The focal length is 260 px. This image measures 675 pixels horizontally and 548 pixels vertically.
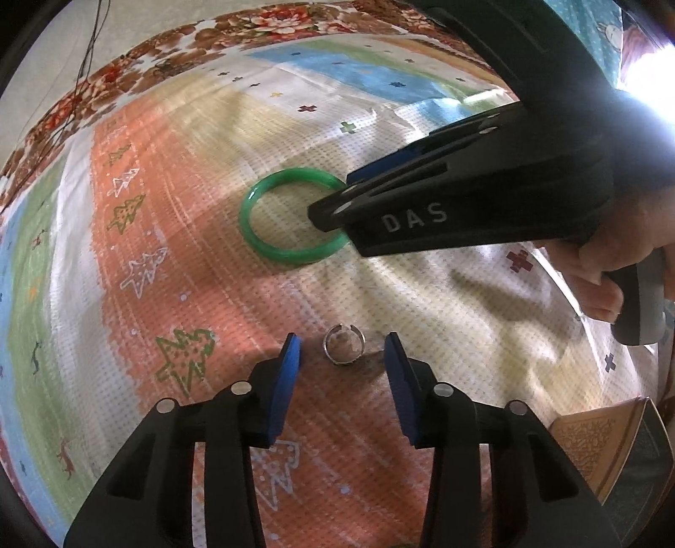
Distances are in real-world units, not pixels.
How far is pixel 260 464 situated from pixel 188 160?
222mm

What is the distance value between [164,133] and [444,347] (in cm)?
32.0

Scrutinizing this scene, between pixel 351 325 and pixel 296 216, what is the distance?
2.92 inches

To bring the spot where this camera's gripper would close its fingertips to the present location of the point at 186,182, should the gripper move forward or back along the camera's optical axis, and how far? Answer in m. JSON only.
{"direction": "forward", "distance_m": 0.031}

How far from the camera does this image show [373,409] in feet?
0.345

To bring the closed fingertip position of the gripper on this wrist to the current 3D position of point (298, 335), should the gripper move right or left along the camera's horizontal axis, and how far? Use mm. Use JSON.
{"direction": "left", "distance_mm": 20}

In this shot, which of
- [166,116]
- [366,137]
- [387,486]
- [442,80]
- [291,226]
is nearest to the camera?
[387,486]

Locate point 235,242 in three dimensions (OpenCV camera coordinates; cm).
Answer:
(-6.2, -2.1, 14.2)

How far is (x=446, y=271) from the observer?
0.141 metres

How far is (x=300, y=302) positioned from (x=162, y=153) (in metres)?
0.207

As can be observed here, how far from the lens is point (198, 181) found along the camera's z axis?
162 millimetres

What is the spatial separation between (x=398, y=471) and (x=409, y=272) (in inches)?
4.06

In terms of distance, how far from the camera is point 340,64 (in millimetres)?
292

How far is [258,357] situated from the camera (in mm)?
114

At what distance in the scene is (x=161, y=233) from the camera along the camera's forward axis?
14.1cm

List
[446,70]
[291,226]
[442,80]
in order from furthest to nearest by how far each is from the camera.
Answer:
[446,70]
[442,80]
[291,226]

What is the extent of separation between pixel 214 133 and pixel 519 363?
0.955ft

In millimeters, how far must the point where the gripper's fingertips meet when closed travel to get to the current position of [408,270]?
55

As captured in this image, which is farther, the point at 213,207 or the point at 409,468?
the point at 213,207

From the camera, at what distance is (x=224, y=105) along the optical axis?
0.219m

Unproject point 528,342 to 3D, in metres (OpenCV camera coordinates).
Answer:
(0.107, 0.036, 0.118)

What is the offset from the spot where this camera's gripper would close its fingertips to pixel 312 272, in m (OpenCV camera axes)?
(-0.015, -0.038, 0.005)

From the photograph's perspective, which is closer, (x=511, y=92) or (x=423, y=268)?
(x=423, y=268)

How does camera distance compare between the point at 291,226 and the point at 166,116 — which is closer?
the point at 291,226

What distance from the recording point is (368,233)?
7.1 centimetres

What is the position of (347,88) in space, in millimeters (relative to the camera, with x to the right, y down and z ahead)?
(7, -217, 239)

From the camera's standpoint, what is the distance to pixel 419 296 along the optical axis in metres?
0.133
